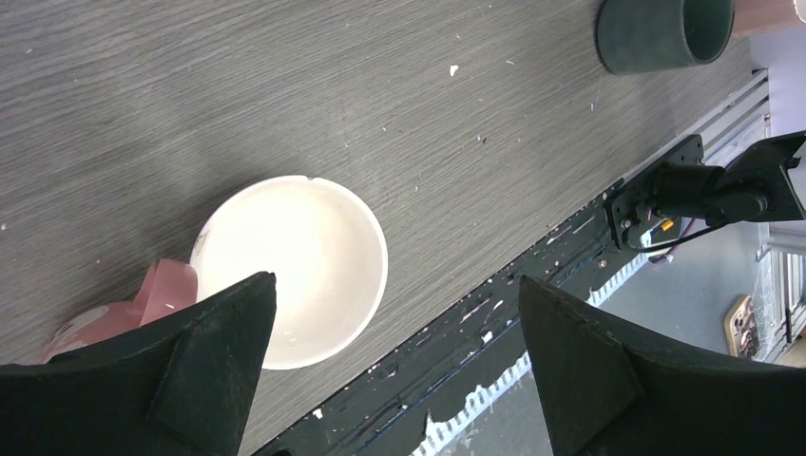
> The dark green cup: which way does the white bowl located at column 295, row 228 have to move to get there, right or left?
right
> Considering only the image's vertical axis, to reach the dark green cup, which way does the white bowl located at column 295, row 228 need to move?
up
